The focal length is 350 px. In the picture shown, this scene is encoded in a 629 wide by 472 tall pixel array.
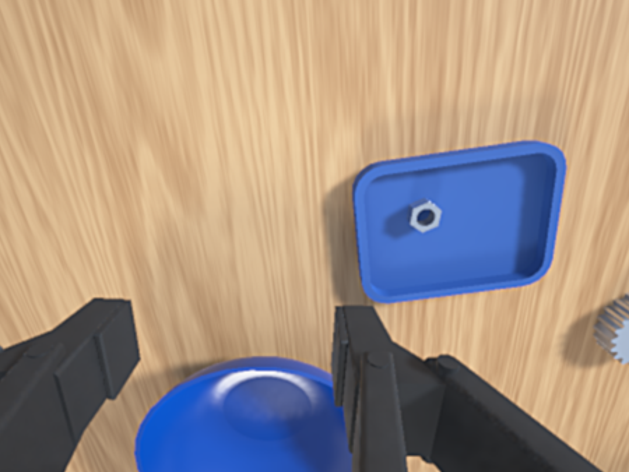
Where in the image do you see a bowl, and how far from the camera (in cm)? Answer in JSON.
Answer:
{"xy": [246, 432], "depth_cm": 27.3}

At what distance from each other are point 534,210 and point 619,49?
0.088m

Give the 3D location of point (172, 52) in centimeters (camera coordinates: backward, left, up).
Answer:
(-16.8, 7.1, 9.2)

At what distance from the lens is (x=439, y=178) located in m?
0.198

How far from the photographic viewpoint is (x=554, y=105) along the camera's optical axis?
18.8 cm

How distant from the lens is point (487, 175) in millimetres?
199

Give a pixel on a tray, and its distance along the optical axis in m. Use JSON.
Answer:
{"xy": [475, 222], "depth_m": 0.211}

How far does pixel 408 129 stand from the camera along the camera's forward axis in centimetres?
18.9

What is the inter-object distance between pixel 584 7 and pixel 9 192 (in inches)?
12.55

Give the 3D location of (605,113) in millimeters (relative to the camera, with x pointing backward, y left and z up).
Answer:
(-192, -157, 66)

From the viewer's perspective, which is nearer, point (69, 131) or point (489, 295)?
point (69, 131)

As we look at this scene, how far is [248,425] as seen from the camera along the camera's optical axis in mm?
270

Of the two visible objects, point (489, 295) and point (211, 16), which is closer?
point (211, 16)

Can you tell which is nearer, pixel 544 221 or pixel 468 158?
pixel 468 158

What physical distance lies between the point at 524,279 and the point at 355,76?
159 mm

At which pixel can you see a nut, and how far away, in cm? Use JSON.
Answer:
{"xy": [428, 219], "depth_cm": 20.5}

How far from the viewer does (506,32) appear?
173mm

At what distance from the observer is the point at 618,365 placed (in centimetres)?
26.7

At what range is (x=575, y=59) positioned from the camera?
7.07 inches

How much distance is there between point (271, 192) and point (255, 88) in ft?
0.184
